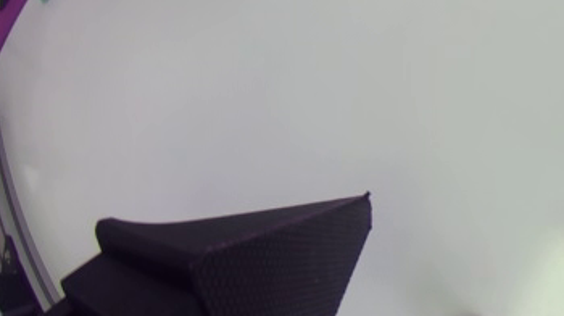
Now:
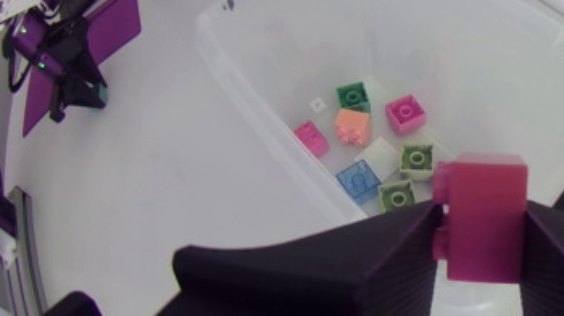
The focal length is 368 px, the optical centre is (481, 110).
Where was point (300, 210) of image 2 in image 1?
out of view
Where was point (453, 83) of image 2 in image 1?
out of view
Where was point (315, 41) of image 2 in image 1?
out of view
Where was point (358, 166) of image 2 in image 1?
out of view
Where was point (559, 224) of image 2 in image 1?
on the gripper
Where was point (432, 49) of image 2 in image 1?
out of view
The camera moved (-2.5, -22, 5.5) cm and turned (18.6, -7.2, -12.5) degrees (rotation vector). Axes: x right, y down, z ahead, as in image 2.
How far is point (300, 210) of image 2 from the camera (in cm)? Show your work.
Match in image 1: out of view, so can't triangulate
Depth ≈ 31.3 cm
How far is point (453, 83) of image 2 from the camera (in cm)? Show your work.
Match in image 1: out of view, so can't triangulate
Depth ≈ 34.1 cm
